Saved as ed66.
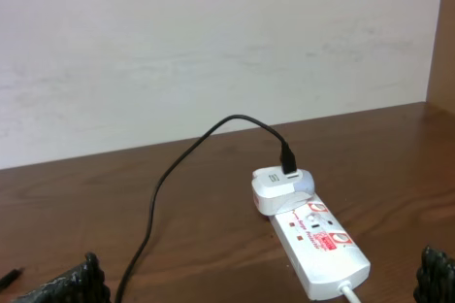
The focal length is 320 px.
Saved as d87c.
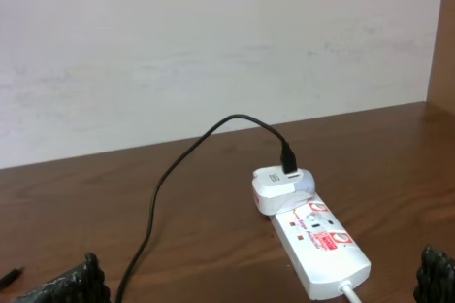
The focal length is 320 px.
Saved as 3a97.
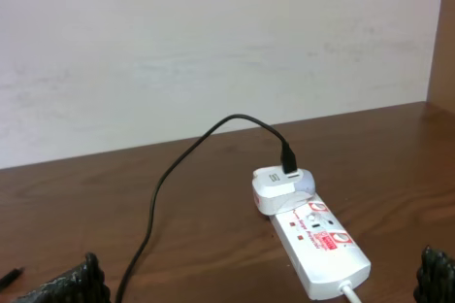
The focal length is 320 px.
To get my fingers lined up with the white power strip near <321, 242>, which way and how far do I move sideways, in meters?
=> Estimate: 0.064 m right.
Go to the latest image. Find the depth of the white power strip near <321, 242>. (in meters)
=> I'd say 0.307 m.
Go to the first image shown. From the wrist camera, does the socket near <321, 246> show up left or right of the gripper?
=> Confirmed: right.
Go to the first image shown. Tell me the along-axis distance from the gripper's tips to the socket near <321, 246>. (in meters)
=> Roughly 0.176 m ahead of the tips.
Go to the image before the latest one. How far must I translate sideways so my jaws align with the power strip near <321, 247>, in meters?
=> Estimate: 0.063 m right.
